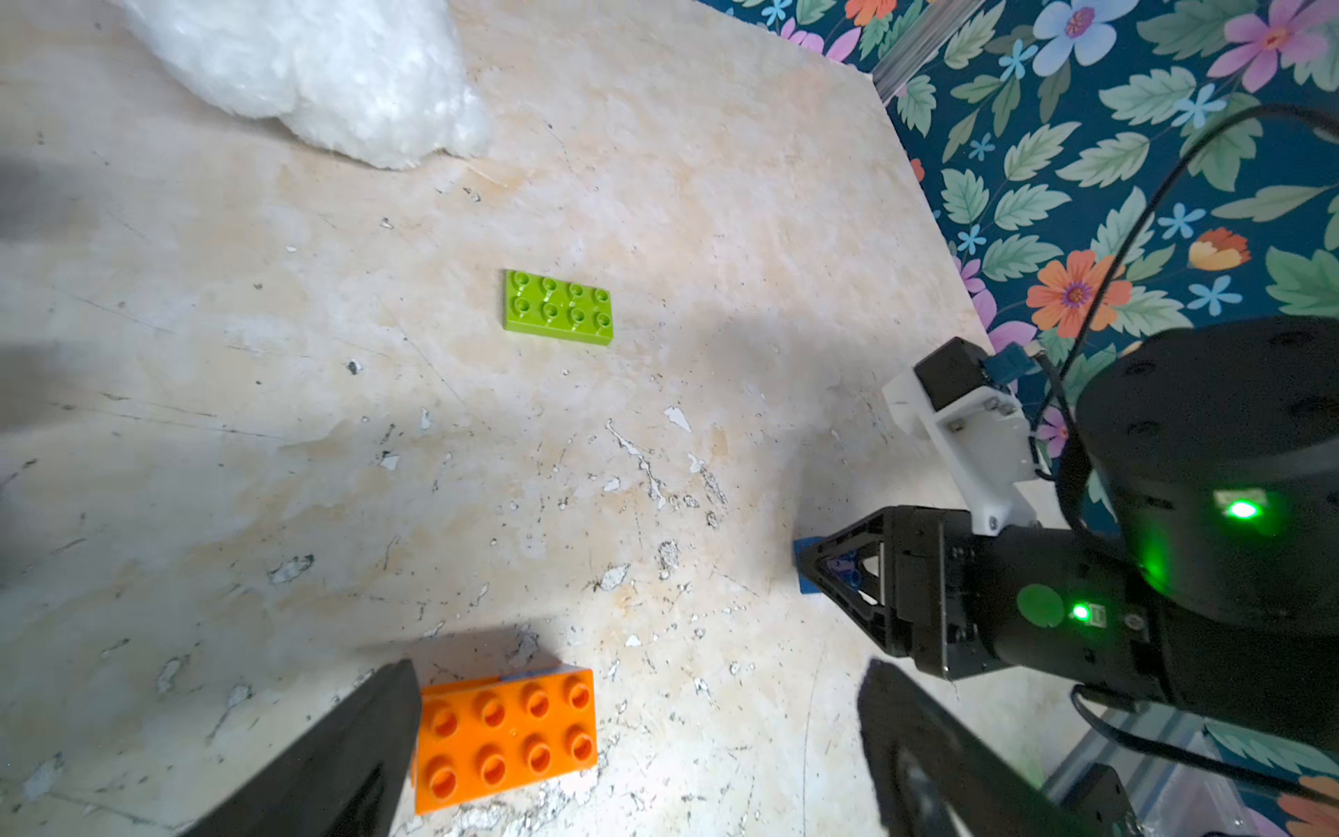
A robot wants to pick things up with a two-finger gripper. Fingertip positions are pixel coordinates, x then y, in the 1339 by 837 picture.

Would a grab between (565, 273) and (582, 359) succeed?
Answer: Yes

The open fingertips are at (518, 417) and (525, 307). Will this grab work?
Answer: No

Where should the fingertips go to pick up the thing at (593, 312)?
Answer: [[558, 273], [561, 355]]

